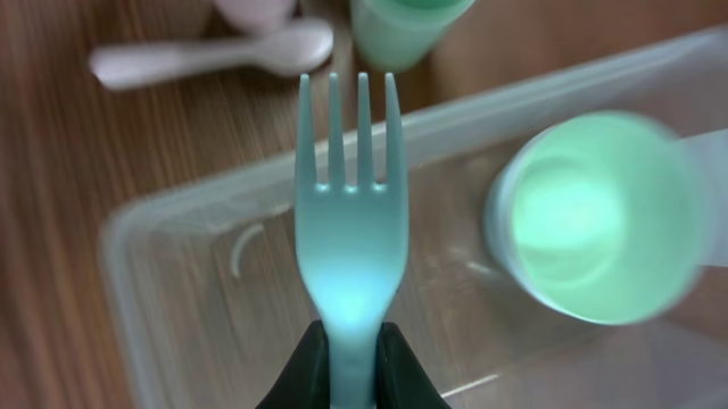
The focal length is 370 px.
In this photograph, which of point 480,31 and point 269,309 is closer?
point 269,309

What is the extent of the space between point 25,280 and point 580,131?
1.203 feet

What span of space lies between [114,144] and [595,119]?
31.0cm

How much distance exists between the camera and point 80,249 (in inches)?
9.47

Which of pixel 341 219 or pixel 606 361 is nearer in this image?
pixel 341 219

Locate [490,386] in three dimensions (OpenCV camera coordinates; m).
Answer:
(0.096, 0.135, 0.269)

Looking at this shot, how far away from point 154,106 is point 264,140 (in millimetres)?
78

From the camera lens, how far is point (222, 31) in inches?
10.25

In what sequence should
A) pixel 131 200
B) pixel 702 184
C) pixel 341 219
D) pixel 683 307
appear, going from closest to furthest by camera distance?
pixel 341 219, pixel 702 184, pixel 131 200, pixel 683 307

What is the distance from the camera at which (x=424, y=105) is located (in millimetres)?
276

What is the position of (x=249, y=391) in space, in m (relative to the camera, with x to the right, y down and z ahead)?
(-0.075, 0.128, 0.248)

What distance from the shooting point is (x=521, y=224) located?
10.40 inches

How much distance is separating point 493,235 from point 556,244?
5.3 cm

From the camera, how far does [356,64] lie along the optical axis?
0.887 feet

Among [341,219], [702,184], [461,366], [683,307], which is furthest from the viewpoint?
[683,307]

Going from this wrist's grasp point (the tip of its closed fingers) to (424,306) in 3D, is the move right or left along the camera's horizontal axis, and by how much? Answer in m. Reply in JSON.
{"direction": "right", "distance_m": 0.047}

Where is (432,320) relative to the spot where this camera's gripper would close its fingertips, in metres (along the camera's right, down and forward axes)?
(0.052, 0.051, 0.172)

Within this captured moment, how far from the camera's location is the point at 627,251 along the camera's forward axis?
241mm

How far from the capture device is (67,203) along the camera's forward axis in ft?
0.79

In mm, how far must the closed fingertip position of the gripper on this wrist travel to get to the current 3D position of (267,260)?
172

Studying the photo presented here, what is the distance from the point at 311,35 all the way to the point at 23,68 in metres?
0.19

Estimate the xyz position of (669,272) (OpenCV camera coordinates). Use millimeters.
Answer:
(187, 42, 221)

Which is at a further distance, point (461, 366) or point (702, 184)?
point (461, 366)

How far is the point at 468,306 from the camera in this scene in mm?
271

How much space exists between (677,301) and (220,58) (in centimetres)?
39.7

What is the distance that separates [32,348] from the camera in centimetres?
23.4

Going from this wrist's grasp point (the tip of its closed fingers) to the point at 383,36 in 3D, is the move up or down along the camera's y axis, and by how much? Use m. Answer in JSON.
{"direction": "up", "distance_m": 0.130}
